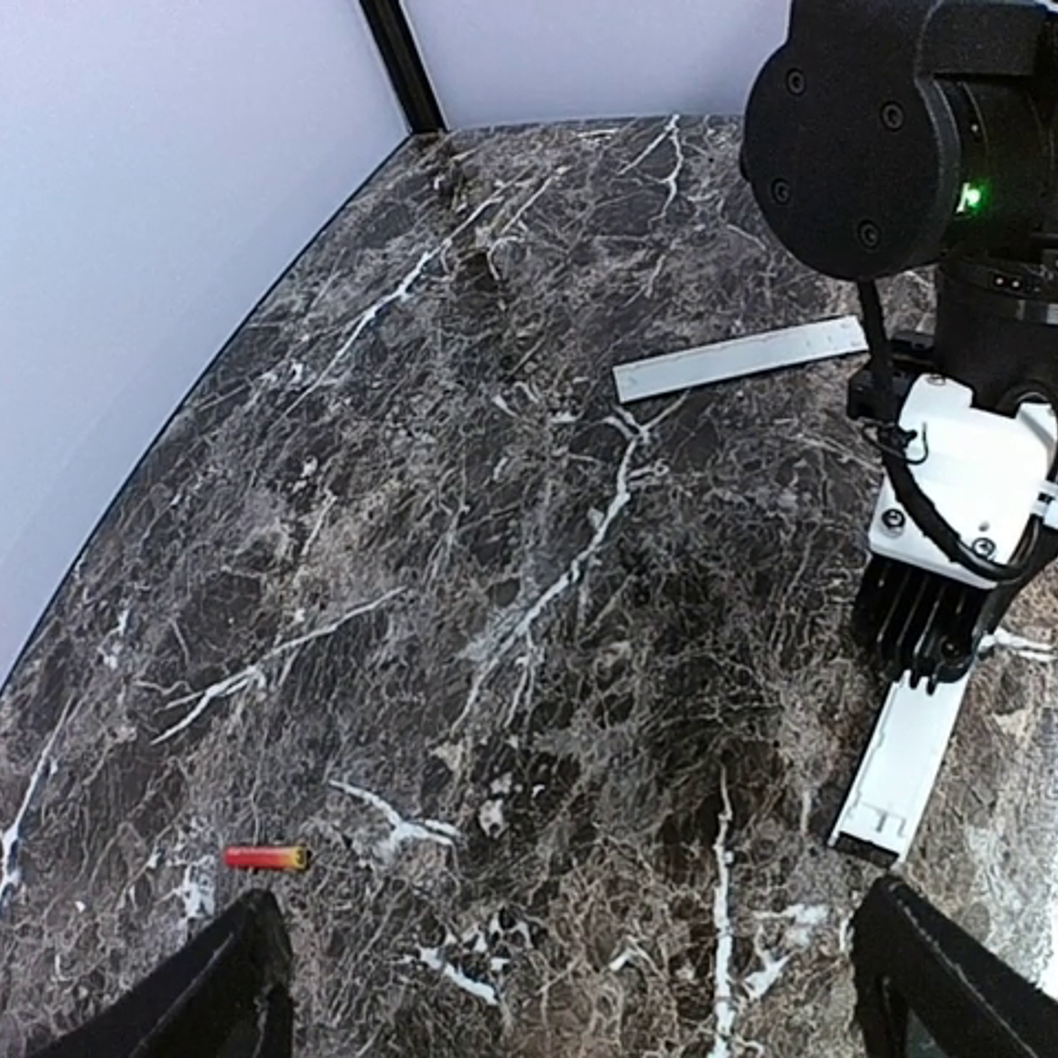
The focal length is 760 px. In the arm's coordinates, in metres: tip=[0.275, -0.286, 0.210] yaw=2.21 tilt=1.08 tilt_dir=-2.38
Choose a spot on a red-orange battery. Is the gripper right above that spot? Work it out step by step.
Red-orange battery: pixel (270, 856)
Where the gripper would land: (688, 984)
Offset right in the picture: about -0.182 m
Offset up in the picture: about 0.055 m
Picture right, in the arm's axes = (cos(yaw), sin(yaw)) = (cos(2.21), sin(2.21)) = (-0.597, 0.803)
Picture up, in the arm's axes = (-sin(yaw), cos(yaw)) = (-0.803, -0.597)
Move = offset right * picture right + offset up * picture up = -0.182 * (-0.597, 0.803) + 0.055 * (-0.803, -0.597) = (0.064, -0.179) m
New position = tip + move = (0.275, -0.286) + (0.064, -0.179) = (0.339, -0.465) m
Length of the move = sqrt(0.064^2 + (-0.179)^2) = 0.190 m
Lined up (within 0.02 m)? 0.190 >= 0.02, so no
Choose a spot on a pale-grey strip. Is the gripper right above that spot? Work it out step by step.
Pale-grey strip: pixel (741, 360)
Where the gripper would land: (688, 984)
Offset right in the picture: about 0.061 m
Offset up in the picture: about 0.317 m
Picture right, in the arm's axes = (cos(yaw), sin(yaw)) = (cos(2.21), sin(2.21)) = (-0.597, 0.803)
Picture up, in the arm's axes = (-sin(yaw), cos(yaw)) = (-0.803, -0.597)
Move = offset right * picture right + offset up * picture up = 0.061 * (-0.597, 0.803) + 0.317 * (-0.803, -0.597) = (-0.291, -0.140) m
New position = tip + move = (0.275, -0.286) + (-0.291, -0.140) = (-0.016, -0.426) m
Length of the move = sqrt((-0.291)^2 + (-0.140)^2) = 0.323 m
Lined up (within 0.02 m)? 0.323 >= 0.02, so no
